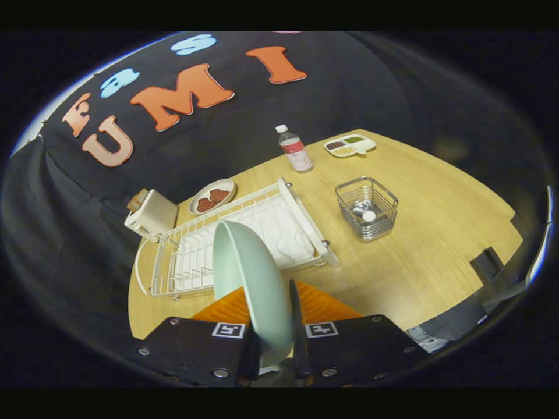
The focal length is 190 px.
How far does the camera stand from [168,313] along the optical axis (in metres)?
0.352

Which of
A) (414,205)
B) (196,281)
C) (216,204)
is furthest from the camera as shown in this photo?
(216,204)

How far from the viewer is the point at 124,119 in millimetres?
502

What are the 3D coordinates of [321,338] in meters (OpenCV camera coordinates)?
(0.018, 0.061, 0.060)

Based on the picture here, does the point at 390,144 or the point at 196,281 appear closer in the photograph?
the point at 196,281

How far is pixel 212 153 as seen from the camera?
0.725m

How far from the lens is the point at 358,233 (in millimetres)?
316

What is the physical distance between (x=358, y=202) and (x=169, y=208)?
69.7 cm

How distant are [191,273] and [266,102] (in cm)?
69.1

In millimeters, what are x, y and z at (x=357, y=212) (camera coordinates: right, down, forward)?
(155, 6, 357)

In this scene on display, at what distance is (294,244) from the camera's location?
1.259ft

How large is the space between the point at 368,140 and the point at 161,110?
767mm

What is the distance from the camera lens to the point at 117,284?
736 millimetres

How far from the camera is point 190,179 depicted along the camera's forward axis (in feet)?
2.616

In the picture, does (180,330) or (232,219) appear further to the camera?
(232,219)

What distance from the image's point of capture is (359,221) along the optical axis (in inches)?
11.42

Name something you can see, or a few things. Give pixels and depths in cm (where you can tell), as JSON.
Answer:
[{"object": "bench", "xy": [434, 244]}, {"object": "pale green plate", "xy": [250, 285], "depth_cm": 9.3}, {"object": "basket", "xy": [367, 208]}, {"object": "dish rack", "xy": [273, 227], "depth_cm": 44.3}, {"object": "bottle", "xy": [295, 149], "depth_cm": 49.6}]

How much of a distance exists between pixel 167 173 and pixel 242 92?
1.687 feet
